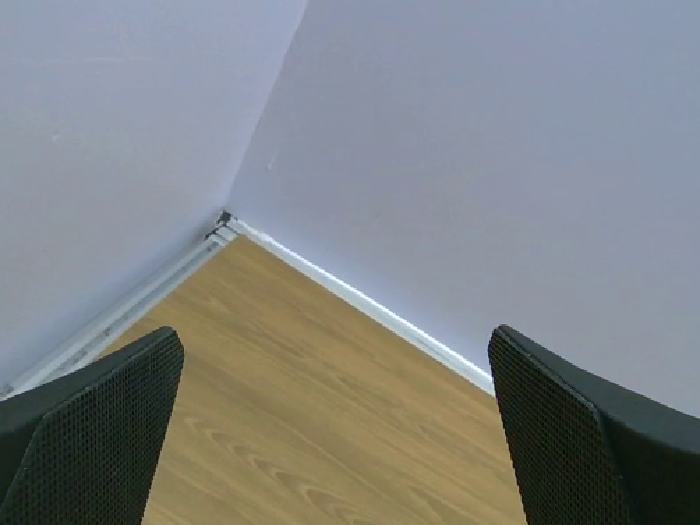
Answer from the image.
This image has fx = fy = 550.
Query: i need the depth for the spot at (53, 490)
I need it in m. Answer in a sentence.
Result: That's 0.087 m.
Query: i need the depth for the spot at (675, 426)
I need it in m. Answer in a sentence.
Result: That's 0.078 m.
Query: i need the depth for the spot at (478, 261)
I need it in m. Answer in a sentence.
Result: That's 0.766 m.
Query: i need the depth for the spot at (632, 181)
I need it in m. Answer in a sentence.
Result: That's 0.656 m.
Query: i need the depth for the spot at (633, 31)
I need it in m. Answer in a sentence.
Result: That's 0.589 m.
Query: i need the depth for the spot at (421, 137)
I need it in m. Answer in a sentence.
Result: That's 0.715 m.
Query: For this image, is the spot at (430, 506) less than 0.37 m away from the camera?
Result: no
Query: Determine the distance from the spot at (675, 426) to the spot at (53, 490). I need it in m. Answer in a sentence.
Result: It comes to 0.097 m.
